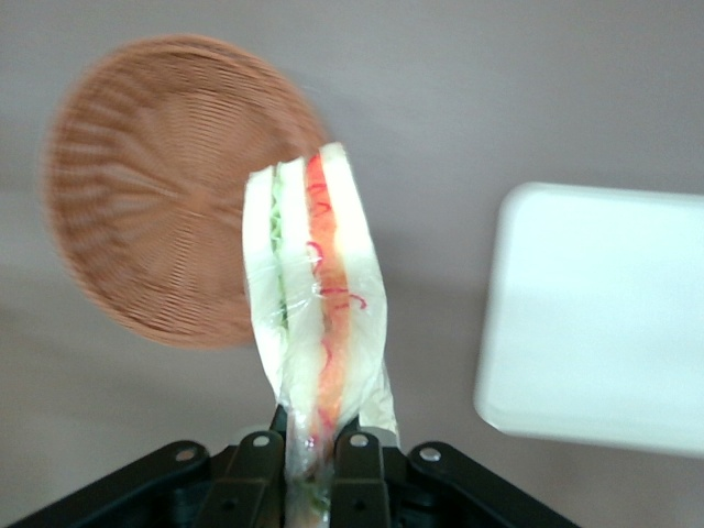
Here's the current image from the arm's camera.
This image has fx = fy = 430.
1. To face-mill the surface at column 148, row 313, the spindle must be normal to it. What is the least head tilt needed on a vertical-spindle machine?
51°
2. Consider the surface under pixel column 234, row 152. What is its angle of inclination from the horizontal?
2°
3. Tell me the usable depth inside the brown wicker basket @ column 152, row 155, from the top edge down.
5 centimetres
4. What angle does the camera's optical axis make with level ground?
79°
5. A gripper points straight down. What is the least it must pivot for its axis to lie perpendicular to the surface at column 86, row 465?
0°
